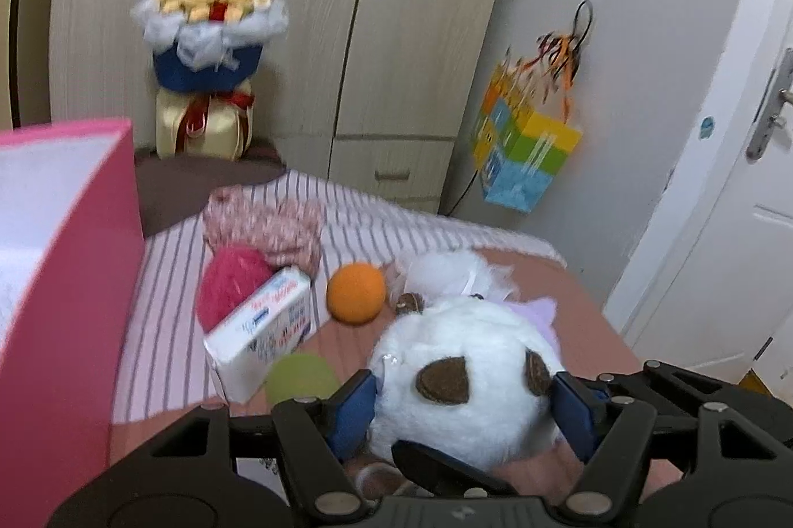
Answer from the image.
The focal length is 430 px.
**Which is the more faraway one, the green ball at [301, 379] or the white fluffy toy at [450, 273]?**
the white fluffy toy

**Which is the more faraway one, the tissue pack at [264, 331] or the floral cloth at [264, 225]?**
the floral cloth

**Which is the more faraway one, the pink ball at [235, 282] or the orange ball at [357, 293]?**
the orange ball

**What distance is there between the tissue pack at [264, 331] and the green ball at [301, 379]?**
approximately 3.8 cm

